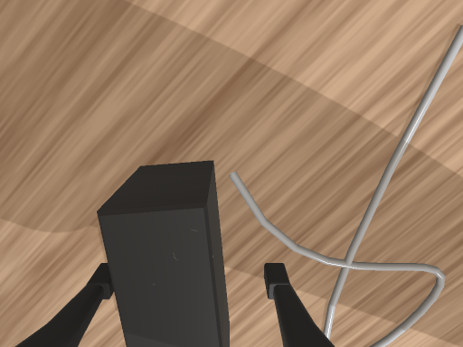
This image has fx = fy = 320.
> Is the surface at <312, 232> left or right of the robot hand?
right
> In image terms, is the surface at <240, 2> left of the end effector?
Nope
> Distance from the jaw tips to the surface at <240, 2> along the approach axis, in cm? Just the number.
4.2
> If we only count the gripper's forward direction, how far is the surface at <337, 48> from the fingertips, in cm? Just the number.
4.2
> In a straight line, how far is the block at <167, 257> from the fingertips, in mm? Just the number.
33
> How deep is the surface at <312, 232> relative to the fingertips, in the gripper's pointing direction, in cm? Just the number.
4.2
